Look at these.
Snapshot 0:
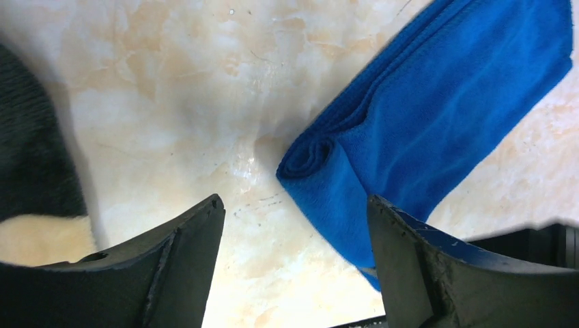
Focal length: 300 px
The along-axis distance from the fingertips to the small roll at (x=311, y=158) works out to 4.1 cm.
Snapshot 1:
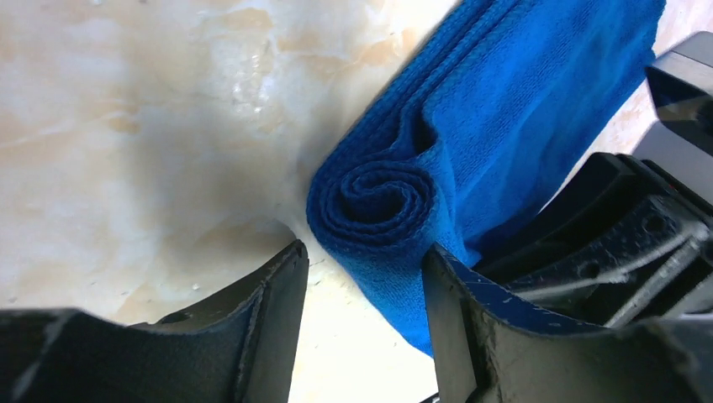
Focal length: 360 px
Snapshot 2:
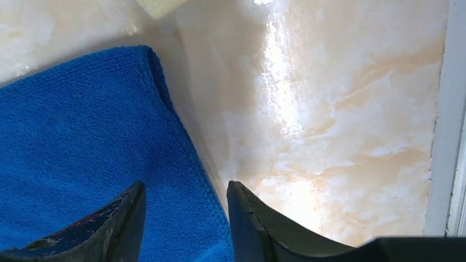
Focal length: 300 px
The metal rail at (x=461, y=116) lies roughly 13.1 cm from the fingertips.
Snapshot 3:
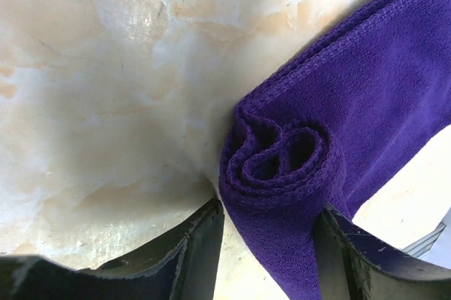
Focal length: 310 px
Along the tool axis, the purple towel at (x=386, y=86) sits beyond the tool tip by 6.4 cm.
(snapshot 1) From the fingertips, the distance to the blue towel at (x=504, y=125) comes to 9.6 cm.
